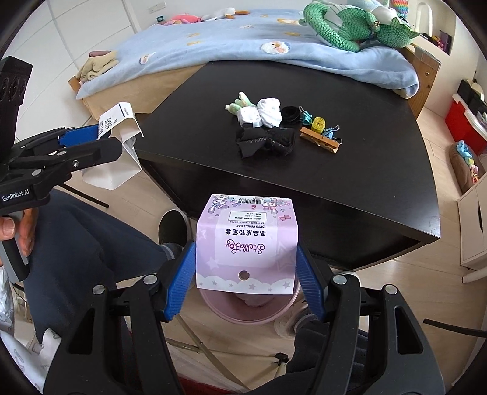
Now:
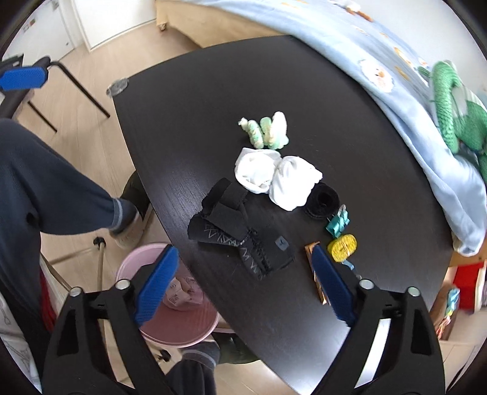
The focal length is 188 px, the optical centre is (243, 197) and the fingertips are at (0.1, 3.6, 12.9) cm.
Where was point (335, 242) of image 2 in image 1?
[312, 124]
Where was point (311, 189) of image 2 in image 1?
[280, 111]
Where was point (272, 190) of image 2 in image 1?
[263, 118]
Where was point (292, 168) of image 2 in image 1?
[264, 104]
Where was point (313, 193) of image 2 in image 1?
[282, 112]
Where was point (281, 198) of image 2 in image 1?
[269, 118]
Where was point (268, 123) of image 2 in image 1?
[239, 100]
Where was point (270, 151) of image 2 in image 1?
[249, 106]
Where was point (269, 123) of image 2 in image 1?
[239, 100]
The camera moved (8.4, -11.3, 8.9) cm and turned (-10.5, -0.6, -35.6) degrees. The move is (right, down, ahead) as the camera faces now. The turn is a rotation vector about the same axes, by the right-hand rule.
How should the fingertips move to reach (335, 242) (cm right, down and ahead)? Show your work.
In image 1: (312, 124)
Lens distortion: too large to triangulate
Estimated depth ≈ 15.5 cm
Right of the camera ≈ 8.6 cm
Down from the camera ≈ 4.2 cm
From the fingertips = (right, down, depth) − fingertips = (8.6, 4.2, 15.5) − (0.1, 3.6, 12.9) = (8.5, 0.6, 2.6) cm
Would closing now pinch that exact spot? no
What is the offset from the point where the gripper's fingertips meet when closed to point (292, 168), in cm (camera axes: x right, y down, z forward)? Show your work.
In image 1: (264, 104)
Lens distortion: too large to triangulate
Estimated depth ≈ 13.6 cm
Right of the camera ≈ 3.7 cm
Down from the camera ≈ -2.1 cm
From the fingertips = (right, down, depth) − fingertips = (3.7, -2.1, 13.6) − (0.1, 3.6, 12.9) = (3.6, -5.7, 0.7) cm
Would closing now pinch that exact spot? no
